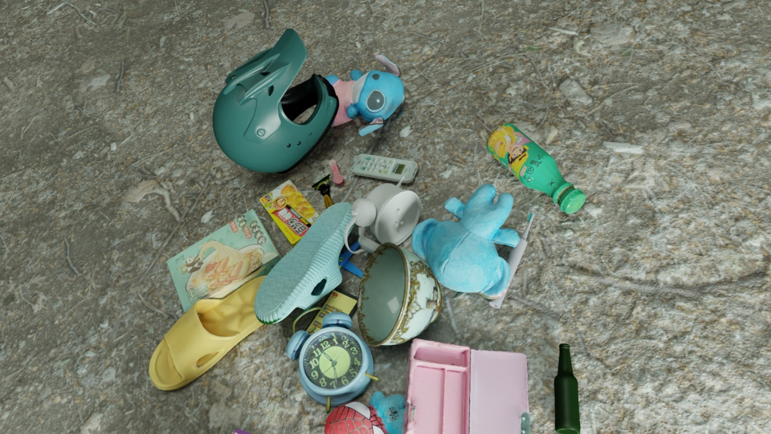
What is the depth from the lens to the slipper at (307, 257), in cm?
96.0
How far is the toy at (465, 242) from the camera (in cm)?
90.0
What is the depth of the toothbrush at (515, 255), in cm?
90.9
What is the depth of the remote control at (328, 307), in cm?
92.2
